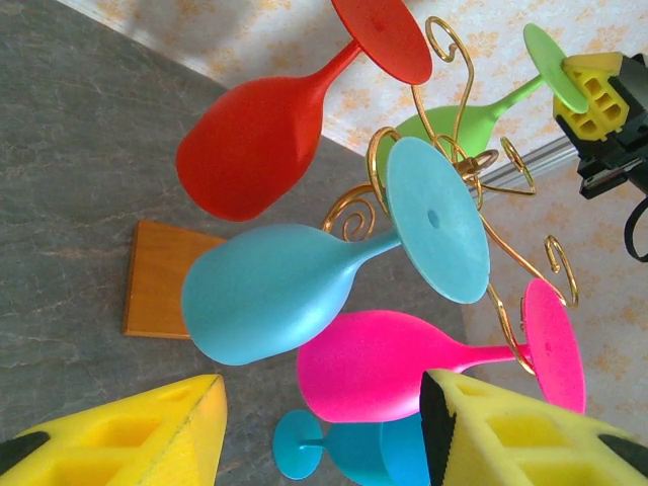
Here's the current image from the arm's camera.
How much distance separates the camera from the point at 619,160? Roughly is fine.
approx. 30 centimeters
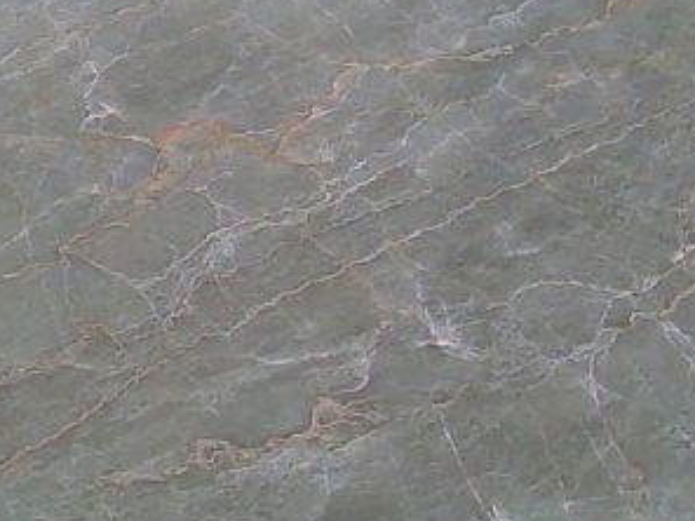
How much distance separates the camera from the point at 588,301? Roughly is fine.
approx. 19 centimeters
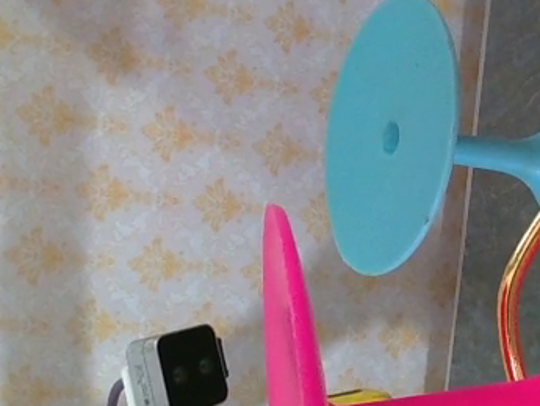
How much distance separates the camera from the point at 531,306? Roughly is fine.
approx. 58 centimeters
